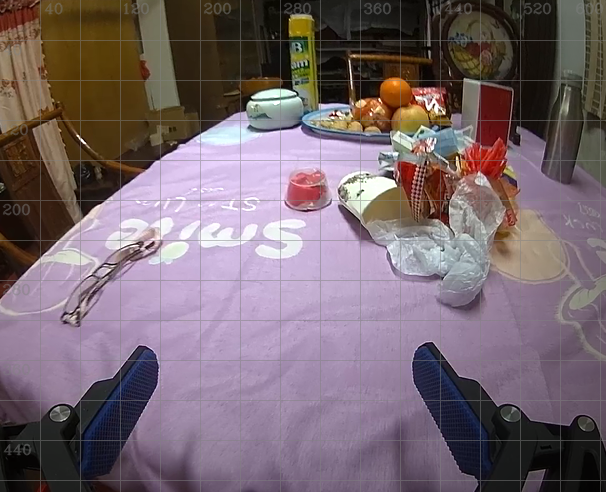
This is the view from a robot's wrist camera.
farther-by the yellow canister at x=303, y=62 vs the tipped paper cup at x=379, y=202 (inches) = 15.6
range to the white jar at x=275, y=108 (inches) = 26.2
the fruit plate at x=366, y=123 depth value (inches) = 24.1
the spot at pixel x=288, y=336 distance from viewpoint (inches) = 8.1
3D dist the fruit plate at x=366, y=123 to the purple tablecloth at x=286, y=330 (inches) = 20.9
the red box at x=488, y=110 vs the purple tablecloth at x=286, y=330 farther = red box
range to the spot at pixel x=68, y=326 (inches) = 8.0
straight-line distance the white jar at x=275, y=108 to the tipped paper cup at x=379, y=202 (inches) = 18.8
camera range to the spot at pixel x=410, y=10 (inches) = 147.8
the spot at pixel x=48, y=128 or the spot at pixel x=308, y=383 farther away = spot at pixel x=48, y=128
